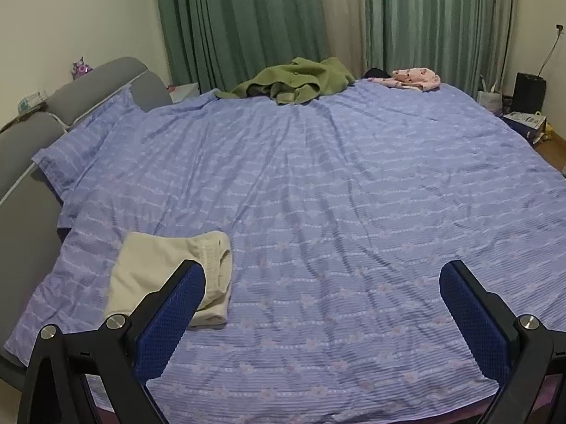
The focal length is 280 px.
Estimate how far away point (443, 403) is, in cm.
35.1
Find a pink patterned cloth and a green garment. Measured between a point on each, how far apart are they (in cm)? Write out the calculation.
Pink patterned cloth: at (419, 79), depth ≈ 155.9 cm
Green garment: at (301, 81), depth ≈ 143.2 cm
Difference in the image plane ≈ 70.1 cm
Depth difference = 155.9 - 143.2 = 12.7 cm
Straight-line distance = sqrt(difference in the image plane^2 + depth difference^2) = sqrt(70.1^2 + 12.7^2) = 71.2 cm
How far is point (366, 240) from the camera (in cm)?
65.2
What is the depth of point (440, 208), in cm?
71.5
